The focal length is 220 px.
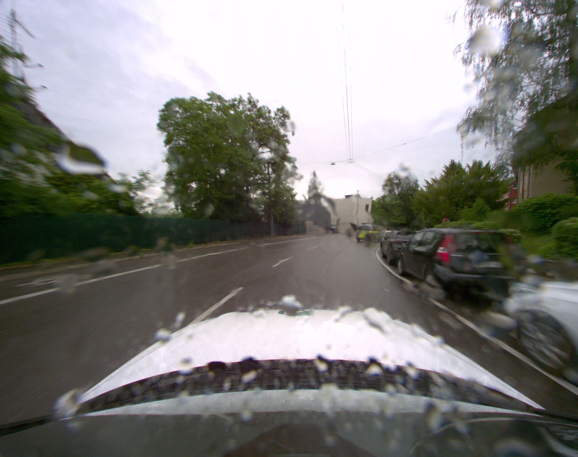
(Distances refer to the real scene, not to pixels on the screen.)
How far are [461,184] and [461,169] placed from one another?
1.67 metres

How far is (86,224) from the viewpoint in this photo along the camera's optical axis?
9.04 meters

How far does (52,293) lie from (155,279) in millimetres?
1933

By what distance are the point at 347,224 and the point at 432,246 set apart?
43502mm

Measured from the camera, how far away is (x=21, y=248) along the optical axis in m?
7.12

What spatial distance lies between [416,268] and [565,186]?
16091mm

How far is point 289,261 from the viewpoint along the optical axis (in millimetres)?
9803

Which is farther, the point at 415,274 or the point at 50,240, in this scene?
the point at 50,240

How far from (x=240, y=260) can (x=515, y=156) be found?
15.3 m

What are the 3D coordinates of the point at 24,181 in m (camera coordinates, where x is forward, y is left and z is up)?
(7.55, 9.38, 1.55)

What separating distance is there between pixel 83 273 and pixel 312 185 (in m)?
59.0

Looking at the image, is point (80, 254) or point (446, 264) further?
point (80, 254)

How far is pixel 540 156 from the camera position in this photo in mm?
11803

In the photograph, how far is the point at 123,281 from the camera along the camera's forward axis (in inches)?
235

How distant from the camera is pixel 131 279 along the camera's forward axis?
240 inches

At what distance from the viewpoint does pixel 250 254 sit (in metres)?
11.4

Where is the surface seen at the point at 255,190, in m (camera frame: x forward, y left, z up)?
(21.01, 3.63, 3.50)

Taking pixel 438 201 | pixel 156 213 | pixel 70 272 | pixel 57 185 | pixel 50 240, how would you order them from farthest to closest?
pixel 438 201 > pixel 156 213 > pixel 57 185 > pixel 50 240 > pixel 70 272

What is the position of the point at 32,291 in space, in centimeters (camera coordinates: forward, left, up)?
(484, 584, -142)

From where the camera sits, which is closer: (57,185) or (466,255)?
(466,255)

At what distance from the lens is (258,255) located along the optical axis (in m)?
11.1

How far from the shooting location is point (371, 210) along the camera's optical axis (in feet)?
174

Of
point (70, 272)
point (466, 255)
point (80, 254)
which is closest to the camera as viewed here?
point (466, 255)
